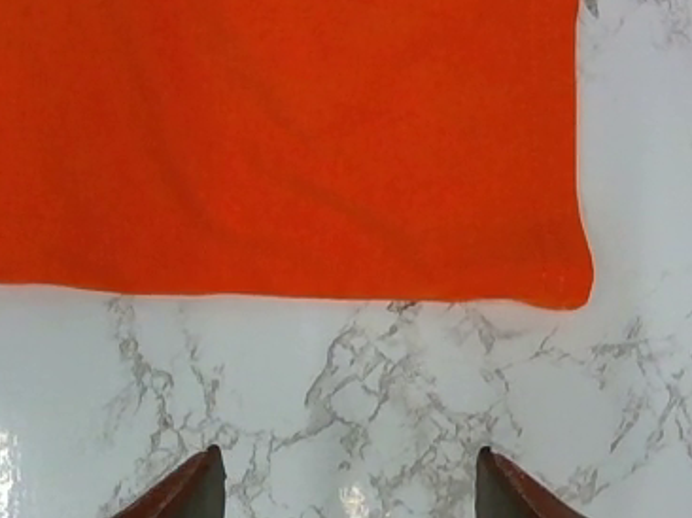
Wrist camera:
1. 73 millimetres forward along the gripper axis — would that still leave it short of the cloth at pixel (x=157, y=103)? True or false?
True.
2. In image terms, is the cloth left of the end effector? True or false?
True.
